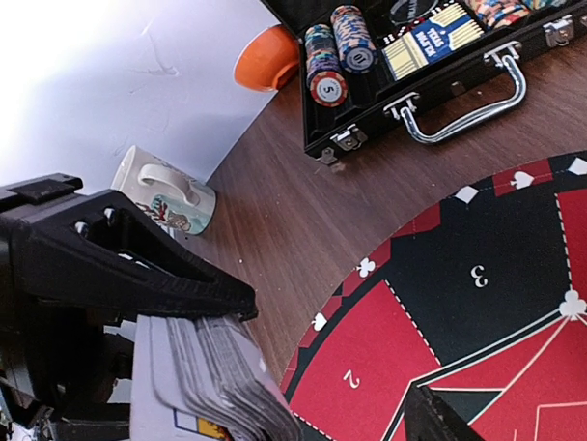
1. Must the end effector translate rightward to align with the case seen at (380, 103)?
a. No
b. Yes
b
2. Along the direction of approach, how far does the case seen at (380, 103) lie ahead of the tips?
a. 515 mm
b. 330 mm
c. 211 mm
c
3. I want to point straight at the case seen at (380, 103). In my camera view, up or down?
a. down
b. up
b
